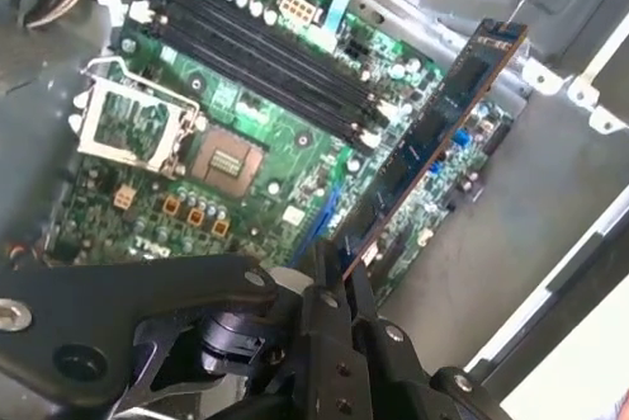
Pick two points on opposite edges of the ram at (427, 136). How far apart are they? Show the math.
Actual span ~ 7.2 cm
Opposite edges: (348, 252), (508, 21)
Span in the image = sqrt((508 - 348)**2 + (252 - 21)**2) = 281 px
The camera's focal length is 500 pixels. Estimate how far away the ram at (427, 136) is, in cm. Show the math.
Depth = focal length * actual span / span in the image = 500 * 7.2 / 281 = 12.8 cm
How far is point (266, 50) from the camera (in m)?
0.30
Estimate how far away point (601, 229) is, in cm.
21.0
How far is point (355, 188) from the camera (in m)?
0.35
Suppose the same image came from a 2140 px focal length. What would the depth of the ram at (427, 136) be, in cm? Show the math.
Depth = focal length * actual span / span in the image = 2140 * 7.2 / 281 = 54.8 cm
